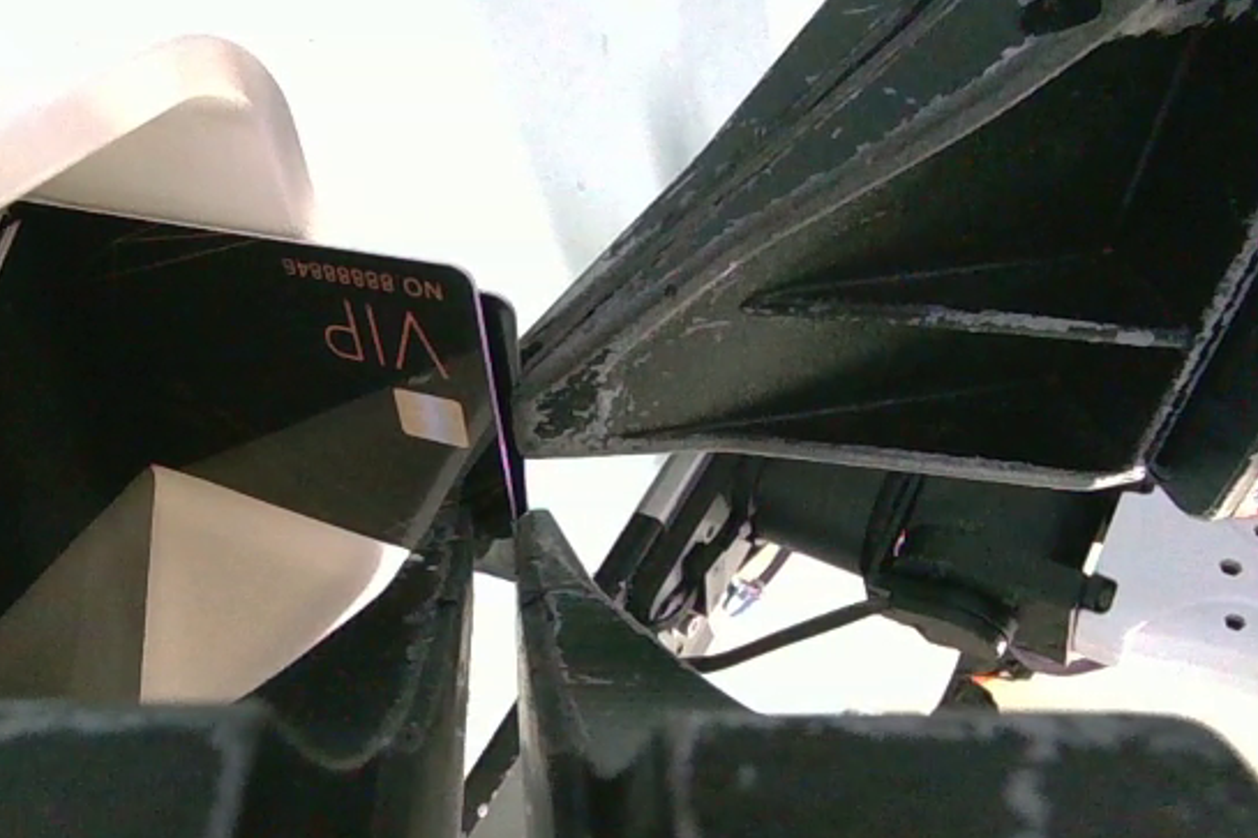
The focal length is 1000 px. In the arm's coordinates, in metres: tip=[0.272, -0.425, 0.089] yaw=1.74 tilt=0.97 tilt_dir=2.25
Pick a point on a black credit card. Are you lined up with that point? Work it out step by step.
Black credit card: pixel (252, 363)
Going straight down, the gripper lands at: (490, 528)
Error right in the image ≈ -0.015 m
Error up in the image ≈ 0.024 m
Image right, in the arm's axes = (cos(yaw), sin(yaw)) = (cos(1.74), sin(1.74)) = (-0.168, 0.986)
Image up, in the arm's axes = (-sin(yaw), cos(yaw)) = (-0.986, -0.168)
Move = error right × image right + error up × image up = -0.015 × (-0.168, 0.986) + 0.024 × (-0.986, -0.168) = (-0.021, -0.019) m
Goal = tip + move = (0.272, -0.425) + (-0.021, -0.019) = (0.251, -0.444) m
Distance to move = √((-0.021)² + (-0.019)²) = 0.028 m
Lined up (within 0.02 m)? 0.028 ≥ 0.02, so no
